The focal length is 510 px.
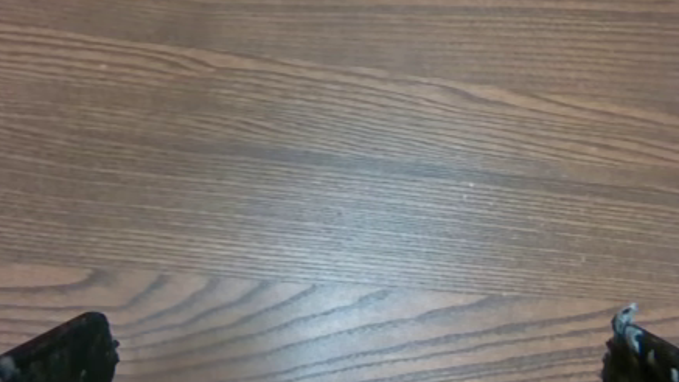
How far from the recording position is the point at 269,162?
0.347 meters

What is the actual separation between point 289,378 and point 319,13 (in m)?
0.262

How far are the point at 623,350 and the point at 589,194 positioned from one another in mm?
319

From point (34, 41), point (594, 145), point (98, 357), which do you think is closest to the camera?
point (98, 357)

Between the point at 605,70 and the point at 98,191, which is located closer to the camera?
the point at 98,191

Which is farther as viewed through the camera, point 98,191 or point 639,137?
point 639,137

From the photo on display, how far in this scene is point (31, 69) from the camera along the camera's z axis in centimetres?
34.3

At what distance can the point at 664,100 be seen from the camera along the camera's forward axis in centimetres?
41.0

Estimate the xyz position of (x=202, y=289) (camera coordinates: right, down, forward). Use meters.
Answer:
(-0.083, 0.060, 0.318)

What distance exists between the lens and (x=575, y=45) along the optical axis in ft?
1.355

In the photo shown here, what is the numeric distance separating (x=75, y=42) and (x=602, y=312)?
1.354 ft

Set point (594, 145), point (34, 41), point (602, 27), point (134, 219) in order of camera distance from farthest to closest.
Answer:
point (602, 27) > point (594, 145) > point (34, 41) > point (134, 219)

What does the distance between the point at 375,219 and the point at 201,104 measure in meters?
0.144

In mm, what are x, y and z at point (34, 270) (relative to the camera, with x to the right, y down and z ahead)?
(-179, 47, 308)

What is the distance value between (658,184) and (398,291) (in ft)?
0.757

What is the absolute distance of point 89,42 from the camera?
0.353 metres

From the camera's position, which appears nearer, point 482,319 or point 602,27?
point 482,319

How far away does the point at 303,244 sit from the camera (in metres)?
0.334

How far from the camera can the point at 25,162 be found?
32.5cm

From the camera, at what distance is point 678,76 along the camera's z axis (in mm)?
420

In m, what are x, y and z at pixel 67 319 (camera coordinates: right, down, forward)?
(-0.157, 0.074, 0.303)

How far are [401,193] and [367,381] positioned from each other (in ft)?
0.408

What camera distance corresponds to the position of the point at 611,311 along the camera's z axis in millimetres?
350
